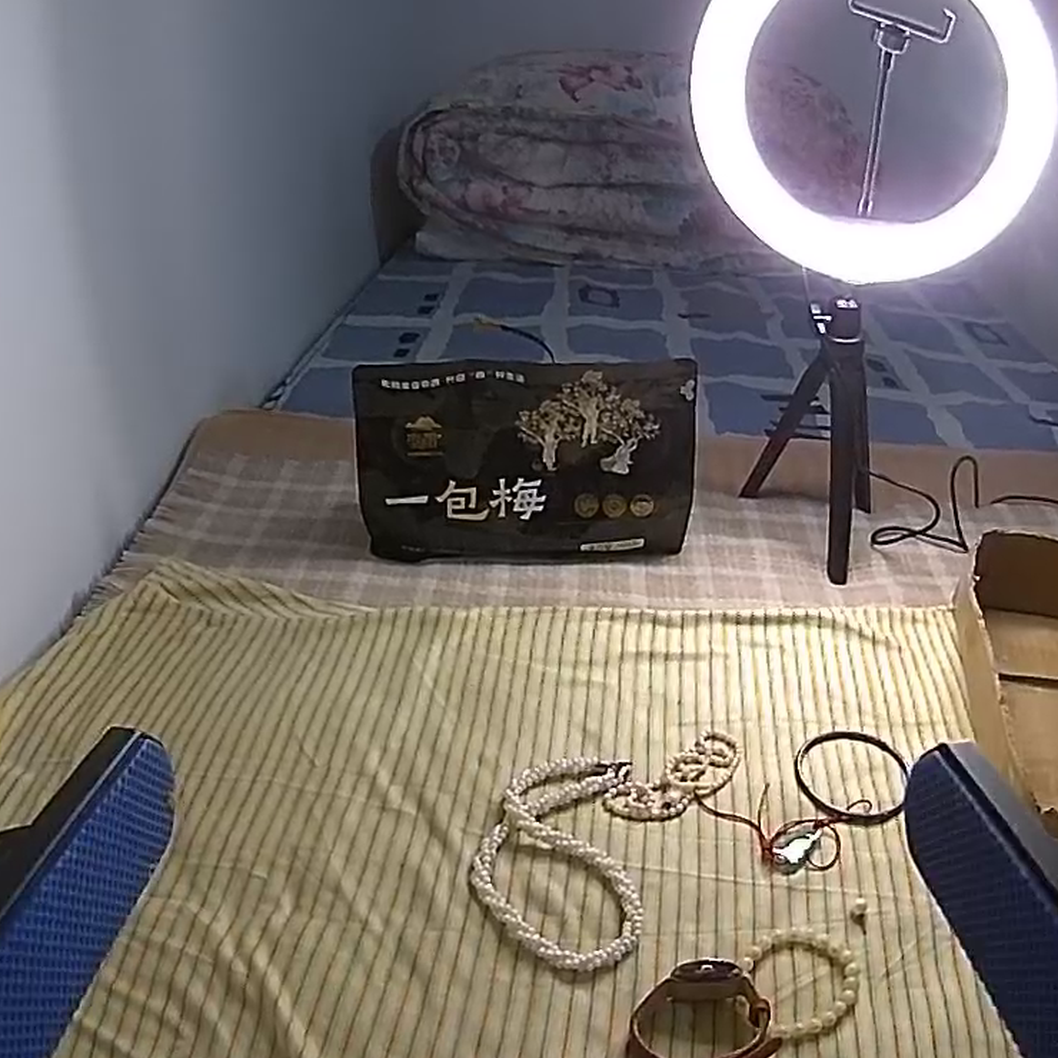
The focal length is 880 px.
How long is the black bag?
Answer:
239 mm
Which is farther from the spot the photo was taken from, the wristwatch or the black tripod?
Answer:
The black tripod
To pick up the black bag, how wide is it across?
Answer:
142 mm
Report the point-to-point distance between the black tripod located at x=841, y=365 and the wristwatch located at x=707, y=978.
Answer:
440 mm
